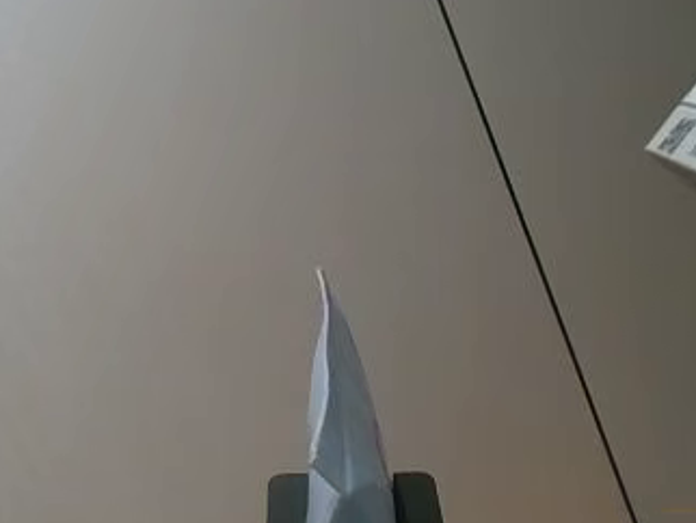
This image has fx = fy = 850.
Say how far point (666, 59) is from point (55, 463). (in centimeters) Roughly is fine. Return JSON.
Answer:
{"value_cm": 55}
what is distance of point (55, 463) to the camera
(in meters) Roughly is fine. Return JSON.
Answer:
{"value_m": 0.40}
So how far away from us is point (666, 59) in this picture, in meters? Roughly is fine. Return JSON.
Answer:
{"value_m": 0.69}
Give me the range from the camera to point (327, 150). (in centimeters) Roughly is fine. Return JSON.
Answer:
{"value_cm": 52}
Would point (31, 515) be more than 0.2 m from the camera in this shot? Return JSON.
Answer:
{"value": true}
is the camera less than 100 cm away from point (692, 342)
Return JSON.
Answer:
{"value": true}
